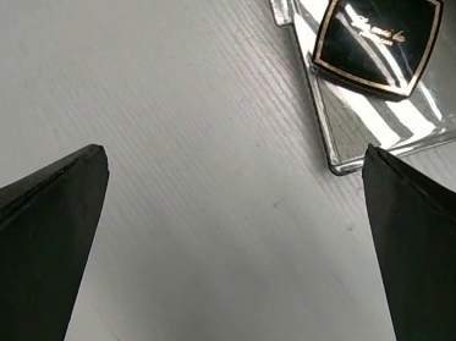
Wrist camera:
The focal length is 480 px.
(1) Tell me the sideways offset of the black square compact at 380,21 relative to the end effector. Report lengths in cm. Roughly is fine.
Solution: Right: 8 centimetres.
(2) Estimate the camera's range to the black square compact at 380,21. Report lengths in cm. Roughly is fine.
Solution: 28 centimetres.
